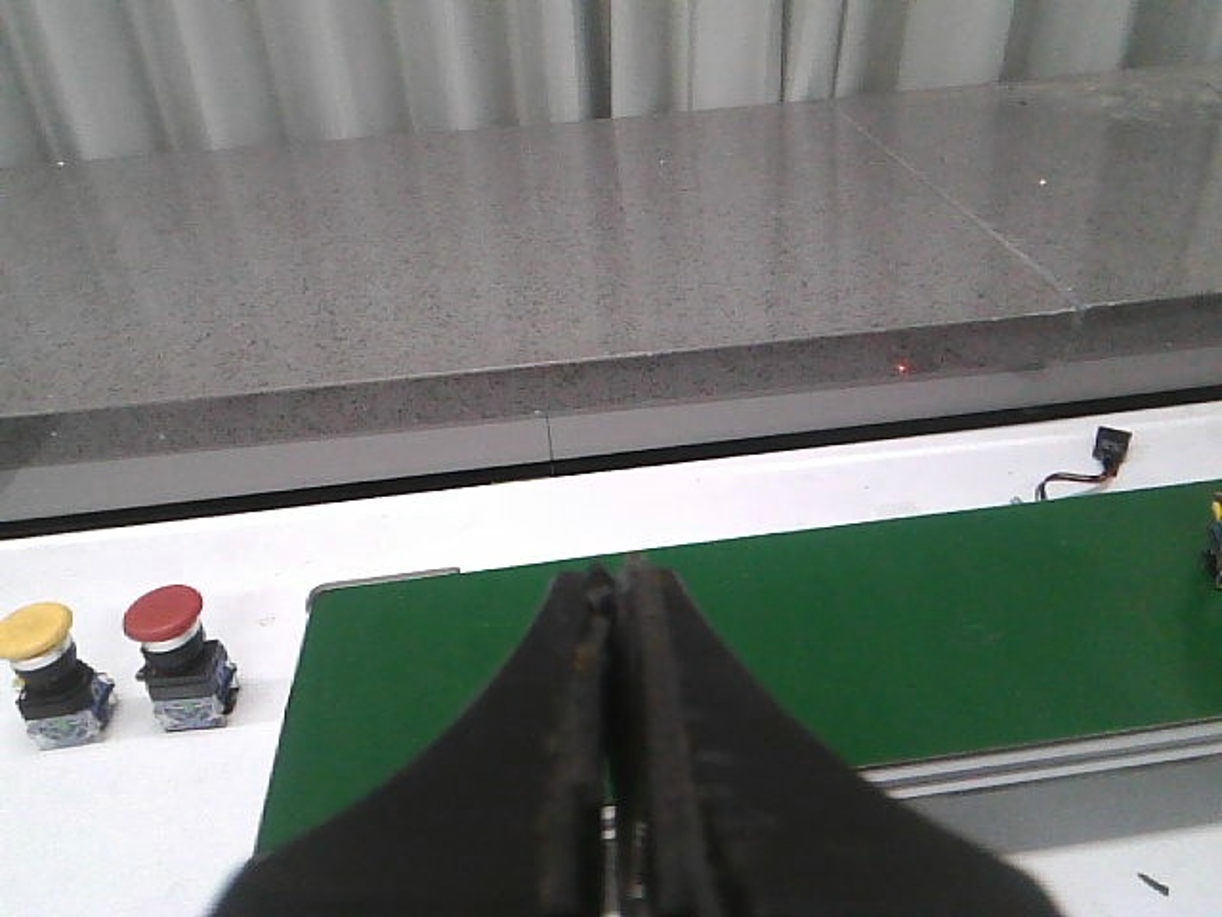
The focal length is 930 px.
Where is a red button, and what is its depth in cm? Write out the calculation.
Position in the image: (159, 616)
Edge pixels: (125, 617), (201, 609)
Span in the image = sqrt((201 - 125)**2 + (617 - 609)**2) = 76 px
Real span ~ 3.7 cm
Distance = focal length * real span / span in the image = 930 * 3.7 / 76 = 45.3 cm
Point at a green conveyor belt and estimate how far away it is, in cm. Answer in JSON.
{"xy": [1062, 619], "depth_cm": 43.7}
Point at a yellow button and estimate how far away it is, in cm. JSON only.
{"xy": [35, 629], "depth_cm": 47.0}
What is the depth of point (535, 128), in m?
1.172
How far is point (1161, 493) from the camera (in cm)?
51.1
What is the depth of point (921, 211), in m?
0.839
